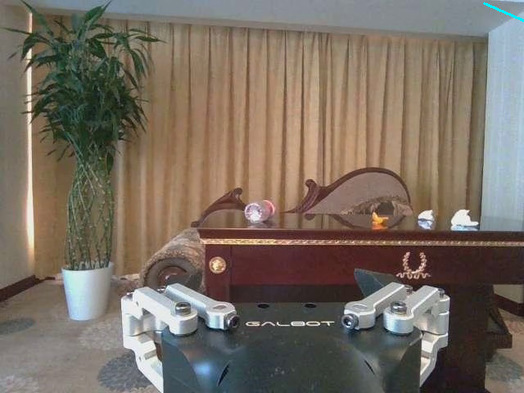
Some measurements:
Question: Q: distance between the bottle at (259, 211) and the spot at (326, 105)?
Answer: 7.7 feet

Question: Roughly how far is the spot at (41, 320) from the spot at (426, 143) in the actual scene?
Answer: 11.4 feet

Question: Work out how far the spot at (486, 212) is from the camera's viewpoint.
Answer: 8.7 feet

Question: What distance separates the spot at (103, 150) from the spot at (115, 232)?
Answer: 3.0 feet

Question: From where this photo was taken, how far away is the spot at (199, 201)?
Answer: 9.7 feet

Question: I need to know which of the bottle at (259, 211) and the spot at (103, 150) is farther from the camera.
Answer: The spot at (103, 150)

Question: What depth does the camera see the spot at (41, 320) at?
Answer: 6.9 feet

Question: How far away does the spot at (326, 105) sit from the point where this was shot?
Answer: 9.9 feet

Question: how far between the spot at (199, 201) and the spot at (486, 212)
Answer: 8.0 feet

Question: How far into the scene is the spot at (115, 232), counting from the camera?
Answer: 9.3 feet

